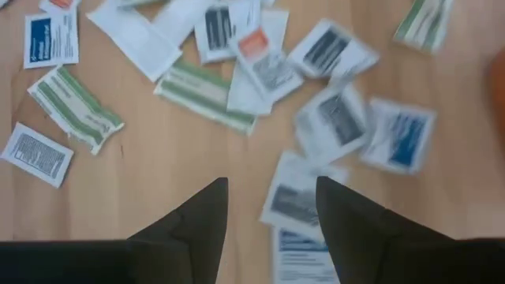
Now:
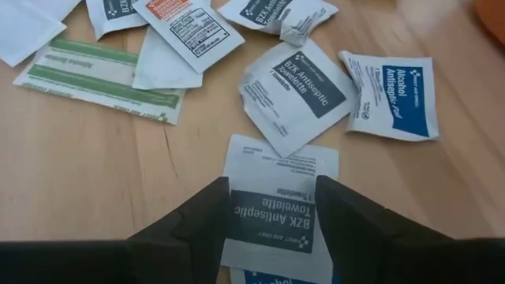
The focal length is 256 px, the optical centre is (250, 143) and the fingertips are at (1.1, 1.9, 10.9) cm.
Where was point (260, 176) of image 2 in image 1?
[297, 178]
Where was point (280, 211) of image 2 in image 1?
[305, 201]
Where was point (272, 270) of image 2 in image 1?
[297, 232]
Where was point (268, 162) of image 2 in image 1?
[303, 171]
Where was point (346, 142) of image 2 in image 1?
[354, 165]
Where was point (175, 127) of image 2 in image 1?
[250, 138]
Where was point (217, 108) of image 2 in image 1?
[278, 129]
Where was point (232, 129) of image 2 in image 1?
[285, 145]
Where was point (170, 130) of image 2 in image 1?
[247, 139]
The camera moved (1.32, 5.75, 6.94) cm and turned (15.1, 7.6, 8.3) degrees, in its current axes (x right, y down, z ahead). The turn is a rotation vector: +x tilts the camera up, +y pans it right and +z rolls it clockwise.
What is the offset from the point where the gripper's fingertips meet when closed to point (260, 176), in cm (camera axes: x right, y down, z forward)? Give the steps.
Match in image 1: (297, 178)
Lens distortion: small
With the camera's turn undone = (297, 178) rotated by (-15.1, -7.6, -8.3) degrees = (274, 244)
Disparity in y = 244 - 176 = 68 px
Pixels from centre = 244 - 143 = 101 px
Depth = (focal length * move down - pixels from centre * move ahead) / disparity = (256 * 5.75 - 101 * 6.94) / 68 = (1472 - 700.94) / 68 = 771.06 / 68 = 11.3 cm
Right of the camera = (x - centre x) * depth / focal length = (260 - 250) * 11.3 / 256 = 0.4 cm
Down from the camera = (y - centre y) * depth / focal length = (176 - 143) * 11.3 / 256 = 1.5 cm
From the fingertips = (right, down, depth) - fingertips = (0.4, 1.5, 11.3) - (1.1, 1.9, 10.9) = (-0.7, -0.4, 0.4) cm
Between the fingers? yes
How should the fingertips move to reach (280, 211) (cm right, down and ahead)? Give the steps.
Match in image 1: (305, 201)
Lens distortion: small
With the camera's turn undone = (305, 201) rotated by (-15.1, -7.6, -8.3) degrees = (287, 269)
Disparity in y = 269 - 211 = 58 px
Pixels from centre = 269 - 143 = 126 px
Depth = (focal length * move down - pixels from centre * move ahead) / disparity = (256 * 5.75 - 126 * 6.94) / 58 = (1472 - 874.44) / 58 = 597.56 / 58 = 10.3 cm
Right of the camera = (x - centre x) * depth / focal length = (280 - 250) * 10.3 / 256 = 1.2 cm
Down from the camera = (y - centre y) * depth / focal length = (211 - 143) * 10.3 / 256 = 2.7 cm
From the fingertips = (right, down, depth) - fingertips = (1.2, 2.7, 10.3) - (1.1, 1.9, 10.9) = (0.1, 0.8, -0.6) cm
Between the fingers? yes
